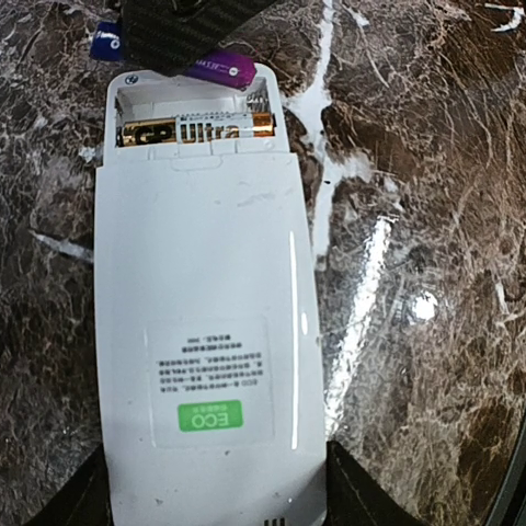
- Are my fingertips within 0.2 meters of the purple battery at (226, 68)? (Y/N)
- Y
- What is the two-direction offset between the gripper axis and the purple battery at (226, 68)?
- right 0.001 meters, then up 0.097 meters
